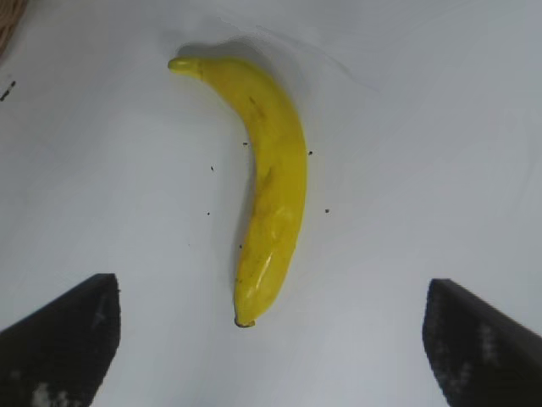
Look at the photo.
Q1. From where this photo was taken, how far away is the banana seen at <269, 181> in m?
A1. 0.282 m.

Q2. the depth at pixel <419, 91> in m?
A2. 0.314 m.

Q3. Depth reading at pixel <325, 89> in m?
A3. 0.313 m.

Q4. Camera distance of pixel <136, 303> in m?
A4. 0.314 m.

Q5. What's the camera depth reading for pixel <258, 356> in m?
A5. 0.316 m.

